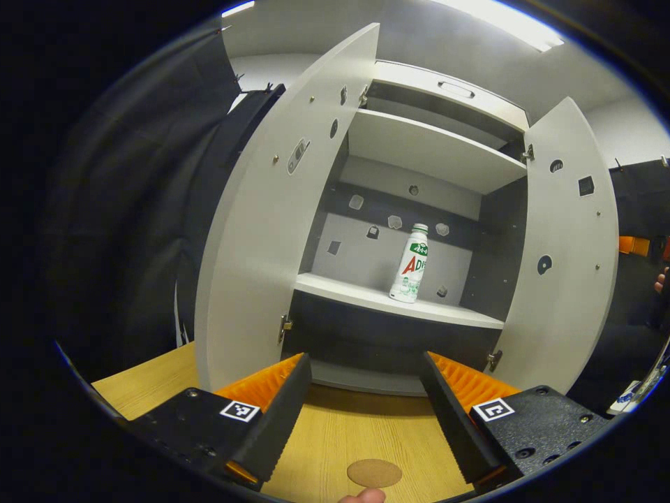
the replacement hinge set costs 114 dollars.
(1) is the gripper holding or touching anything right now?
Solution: no, its jaws are open and empty.
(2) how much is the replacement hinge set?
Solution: it costs 114 dollars.
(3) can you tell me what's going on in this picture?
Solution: a gripper with two orange-padded jaws faces an open cabinet on a wooden table, with a white and green bottle standing on a shelf inside.
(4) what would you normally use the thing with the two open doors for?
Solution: storing things
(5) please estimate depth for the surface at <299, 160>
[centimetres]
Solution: 23.8 cm
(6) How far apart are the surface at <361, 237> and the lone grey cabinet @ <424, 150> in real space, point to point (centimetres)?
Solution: 34.3 cm
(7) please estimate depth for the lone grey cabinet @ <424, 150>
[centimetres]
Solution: 50.7 cm
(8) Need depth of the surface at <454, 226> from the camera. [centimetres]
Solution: 65.1 cm
